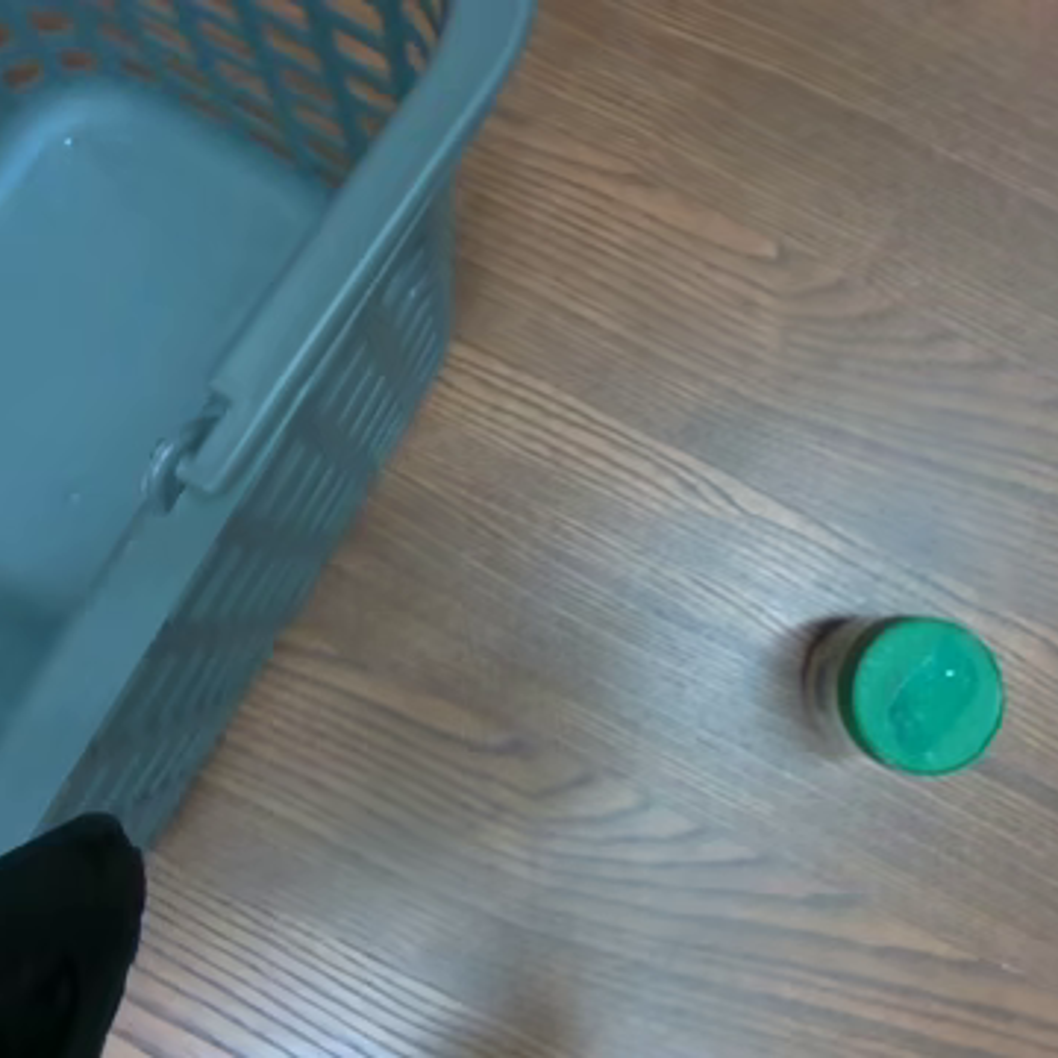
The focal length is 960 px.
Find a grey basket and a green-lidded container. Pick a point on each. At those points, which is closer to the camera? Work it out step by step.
Grey basket: pixel (77, 339), depth ≈ 46.1 cm
Green-lidded container: pixel (900, 671), depth ≈ 39.4 cm
Comparison: 39.4 < 46.1
Closer: green-lidded container
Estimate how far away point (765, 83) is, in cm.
50.8
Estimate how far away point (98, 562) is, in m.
0.450
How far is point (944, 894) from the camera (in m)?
0.471
